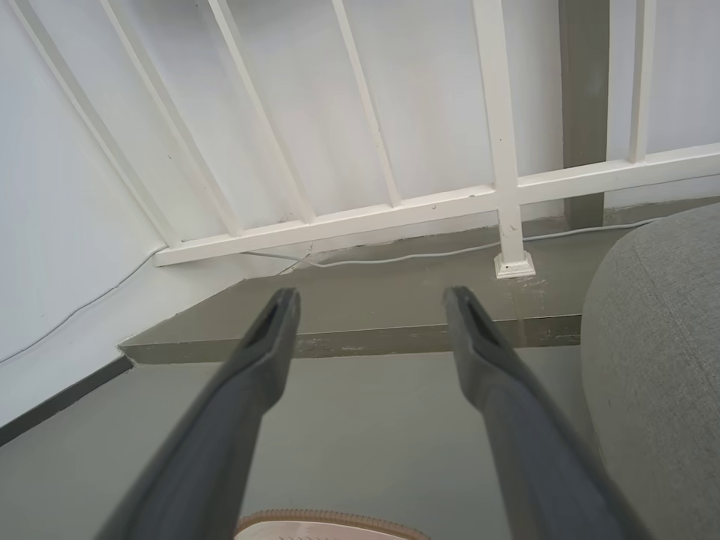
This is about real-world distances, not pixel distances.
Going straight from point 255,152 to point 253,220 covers 202 mm.
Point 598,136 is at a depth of 715 mm.
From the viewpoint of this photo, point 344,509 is 525 mm away.
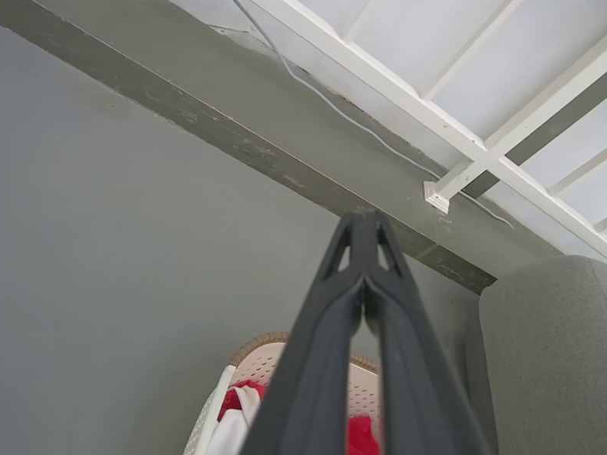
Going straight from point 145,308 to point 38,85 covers 387 mm.
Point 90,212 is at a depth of 533 mm.
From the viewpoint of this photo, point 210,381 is 491 mm away.
